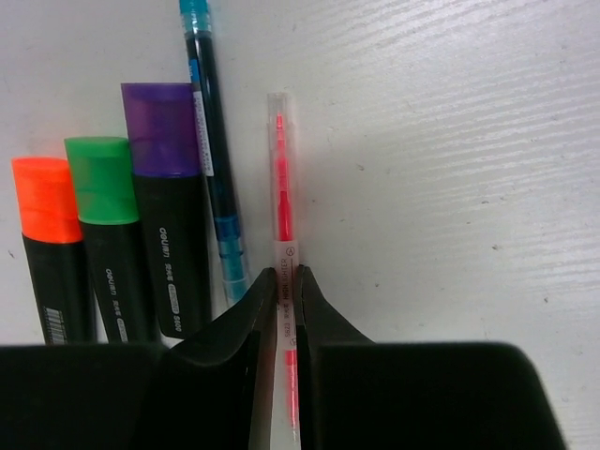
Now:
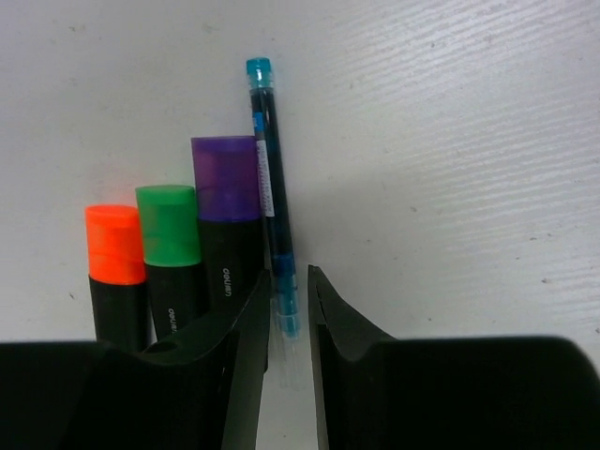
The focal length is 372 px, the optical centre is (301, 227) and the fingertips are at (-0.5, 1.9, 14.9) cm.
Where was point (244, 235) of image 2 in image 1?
[182, 193]
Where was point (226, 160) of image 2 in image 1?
[161, 110]
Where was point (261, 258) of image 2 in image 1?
[201, 218]
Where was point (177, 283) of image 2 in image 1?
[114, 242]
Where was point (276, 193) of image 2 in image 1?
[215, 149]
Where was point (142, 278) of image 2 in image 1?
[78, 237]
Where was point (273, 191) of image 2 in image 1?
[211, 148]
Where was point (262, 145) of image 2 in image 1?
[198, 97]
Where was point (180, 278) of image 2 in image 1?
[117, 237]
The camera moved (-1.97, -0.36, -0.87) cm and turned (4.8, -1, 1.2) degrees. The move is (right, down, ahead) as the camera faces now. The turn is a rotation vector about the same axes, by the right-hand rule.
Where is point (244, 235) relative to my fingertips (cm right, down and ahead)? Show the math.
Same point in image 1: (182, 193)
Lens distortion: small
With the camera's turn undone = (182, 193) rotated by (-4.8, 1, -1.2) degrees = (189, 227)
Shift in x = 189 - 244 = -55 px
Pixels from centre = 189 - 301 = -112 px
Depth = (focal length × move right - pixels from centre × move ahead) / shift = (372 × (-1.97) - (-112) × (-0.87)) / (-55) = (-732.84 - 97.44) / (-55) = -830.28 / (-55) = 15.1 cm
Right of the camera = (x - centre x) × depth / focal length = (244 - 301) × 15.1 / 372 = -2.3 cm
Down from the camera = (y - centre y) × depth / focal length = (235 - 227) × 15.1 / 372 = 0.3 cm
Offset = (right, down, depth) - fingertips = (-2.3, 0.3, 15.1) - (-0.5, 1.9, 14.9) = (-1.8, -1.6, 0.2) cm
If I closed now, would that point be between the fingertips? maybe
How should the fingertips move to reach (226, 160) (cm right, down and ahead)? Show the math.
Same point in image 1: (161, 110)
Lens distortion: small
With the camera's turn undone = (161, 110) rotated by (-4.8, 1, -1.2) degrees = (169, 147)
Shift in x = 169 - 226 = -57 px
Pixels from centre = 169 - 301 = -132 px
Depth = (focal length × move right - pixels from centre × move ahead) / shift = (372 × (-1.97) - (-132) × (-0.87)) / (-57) = (-732.84 - 114.84) / (-57) = -847.68 / (-57) = 14.9 cm
Right of the camera = (x - centre x) × depth / focal length = (226 - 301) × 14.9 / 372 = -3.0 cm
Down from the camera = (y - centre y) × depth / focal length = (160 - 227) × 14.9 / 372 = -2.7 cm
Offset = (right, down, depth) - fingertips = (-3.0, -2.7, 14.9) - (-0.5, 1.9, 14.9) = (-2.5, -4.6, 0.0) cm
If I closed now, would that point be between the fingertips? no
